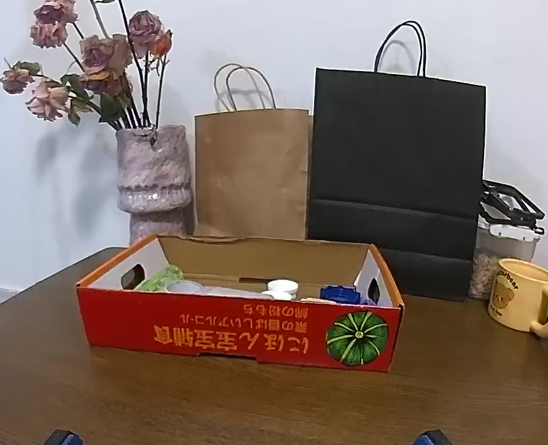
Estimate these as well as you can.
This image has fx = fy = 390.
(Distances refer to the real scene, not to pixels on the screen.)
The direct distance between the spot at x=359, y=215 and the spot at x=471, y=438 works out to 0.356 m.
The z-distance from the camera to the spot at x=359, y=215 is 0.558 m.
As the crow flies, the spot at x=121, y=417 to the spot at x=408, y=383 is 0.258 m.
